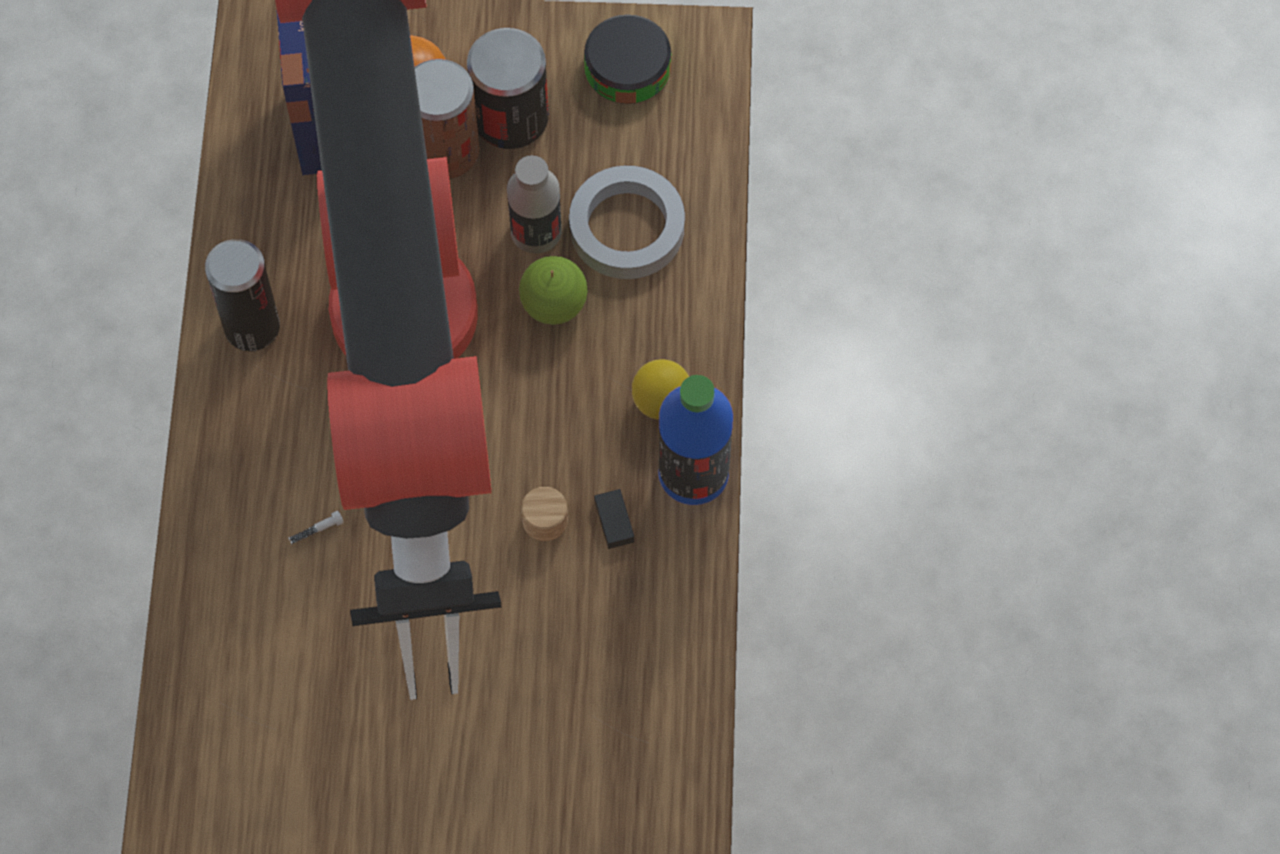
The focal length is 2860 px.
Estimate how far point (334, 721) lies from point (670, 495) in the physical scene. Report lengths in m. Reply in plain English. About 0.37 meters.
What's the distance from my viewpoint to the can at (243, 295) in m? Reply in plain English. Around 2.57 meters.
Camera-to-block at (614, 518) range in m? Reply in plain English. Looks like 2.60 meters.
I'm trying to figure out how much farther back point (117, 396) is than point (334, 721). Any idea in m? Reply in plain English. The gap is 0.92 meters.
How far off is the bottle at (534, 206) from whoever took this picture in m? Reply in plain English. It's roughly 2.64 meters from the lens.
